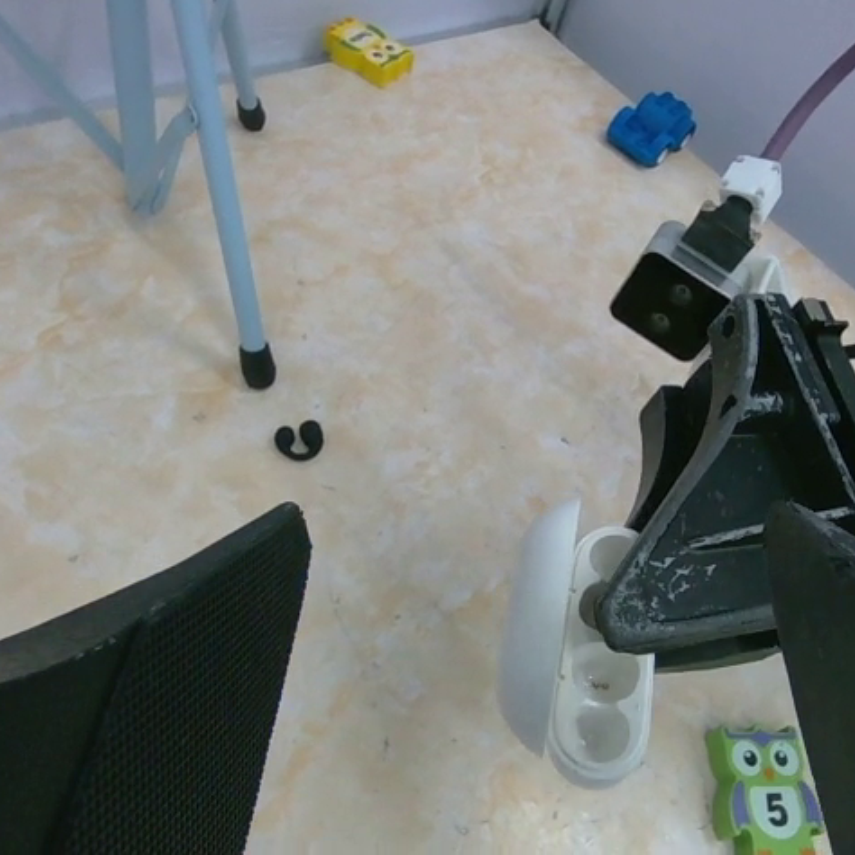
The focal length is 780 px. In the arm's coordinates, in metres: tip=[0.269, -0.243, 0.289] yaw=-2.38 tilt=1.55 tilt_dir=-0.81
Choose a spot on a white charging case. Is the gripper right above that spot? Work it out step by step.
White charging case: at (574, 688)
Spot straight below the gripper: (363, 825)
Offset right in the picture ≈ 0.024 m
Offset up in the picture ≈ -0.013 m, after correcting for the viewing angle (in raw pixels, the point is above the landing spot)
Picture right, in the arm's axes = (cos(yaw), sin(yaw)) = (cos(-2.38), sin(-2.38)) = (-0.724, -0.690)
Picture up, in the arm's axes = (-sin(yaw), cos(yaw)) = (0.690, -0.724)
Move = offset right × picture right + offset up × picture up = 0.024 × (-0.724, -0.690) + (-0.013) × (0.690, -0.724) = (-0.026, -0.007) m
Goal = tip + move = (0.269, -0.243) + (-0.026, -0.007) = (0.243, -0.250) m
Distance to move = √((-0.026)² + (-0.007)²) = 0.027 m
Lined up (within 0.02 m)? 0.027 ≥ 0.02, so no
